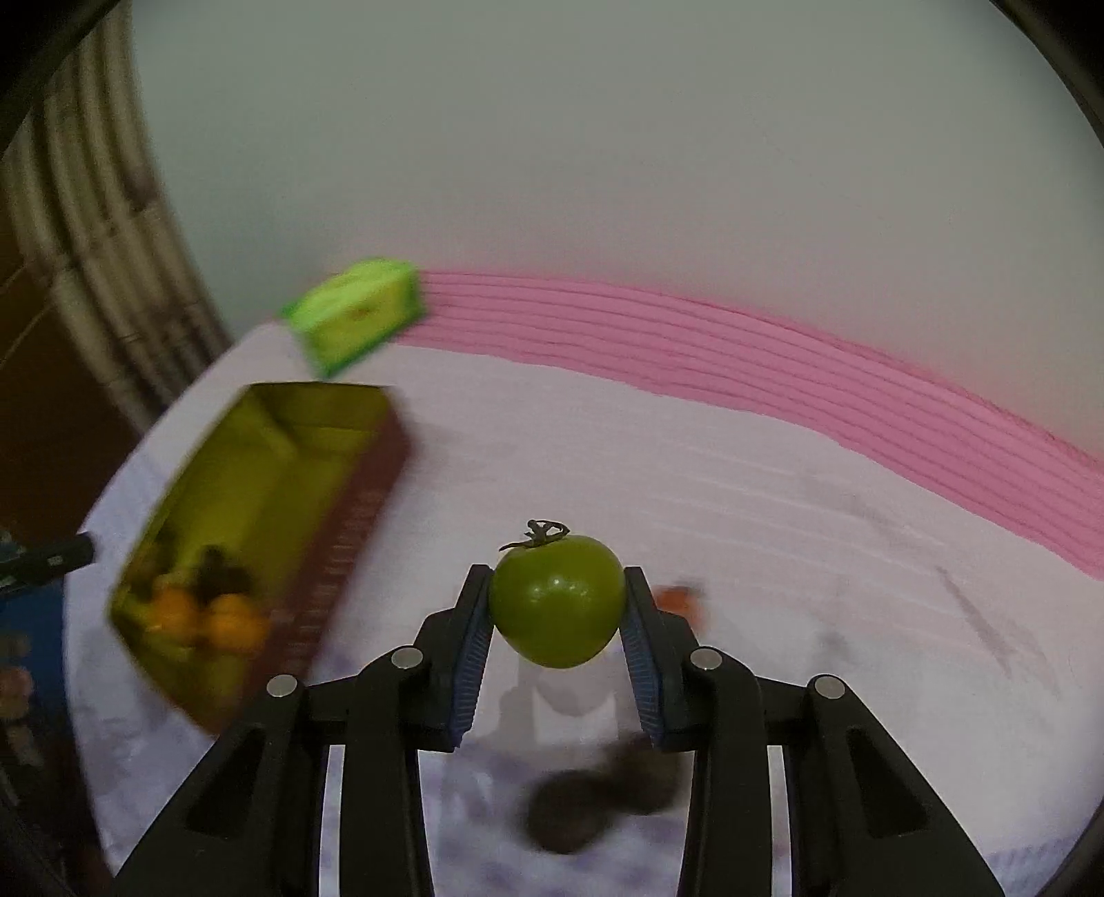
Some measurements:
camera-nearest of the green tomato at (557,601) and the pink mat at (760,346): green tomato
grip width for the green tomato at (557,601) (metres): 0.03
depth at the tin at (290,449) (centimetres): 30
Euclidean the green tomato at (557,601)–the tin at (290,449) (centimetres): 30
